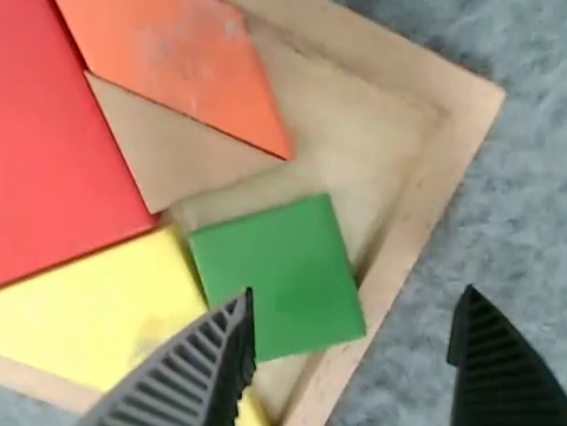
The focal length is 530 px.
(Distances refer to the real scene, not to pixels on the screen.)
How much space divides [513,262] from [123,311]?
0.338 ft

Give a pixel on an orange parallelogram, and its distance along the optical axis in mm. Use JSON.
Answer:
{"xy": [173, 47], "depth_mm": 120}

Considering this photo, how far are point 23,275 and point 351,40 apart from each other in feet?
0.315

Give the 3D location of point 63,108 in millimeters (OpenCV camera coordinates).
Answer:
(-49, -23, 124)

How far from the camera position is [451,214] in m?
0.138

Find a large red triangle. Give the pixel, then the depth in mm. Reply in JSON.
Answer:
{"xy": [18, 167], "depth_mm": 127}

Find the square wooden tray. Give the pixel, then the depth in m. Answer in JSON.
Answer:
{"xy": [456, 131], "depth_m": 0.123}

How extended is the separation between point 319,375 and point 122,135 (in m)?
0.078

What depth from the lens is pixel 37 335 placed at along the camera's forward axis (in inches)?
5.41

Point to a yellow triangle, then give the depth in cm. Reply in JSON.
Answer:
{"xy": [76, 314], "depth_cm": 13.6}

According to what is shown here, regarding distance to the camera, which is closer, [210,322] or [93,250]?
[210,322]

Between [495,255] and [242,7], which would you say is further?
[495,255]

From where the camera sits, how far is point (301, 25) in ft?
0.391

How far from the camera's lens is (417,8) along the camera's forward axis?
12.5 centimetres

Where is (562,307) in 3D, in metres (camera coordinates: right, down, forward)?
(0.078, 0.026, 0.144)

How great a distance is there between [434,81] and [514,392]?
0.227ft

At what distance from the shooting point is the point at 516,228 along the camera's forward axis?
0.455 feet

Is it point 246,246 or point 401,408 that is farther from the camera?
point 401,408

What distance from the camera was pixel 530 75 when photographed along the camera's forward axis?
0.129 m

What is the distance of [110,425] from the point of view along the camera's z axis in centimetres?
8.4

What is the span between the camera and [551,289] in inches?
5.63
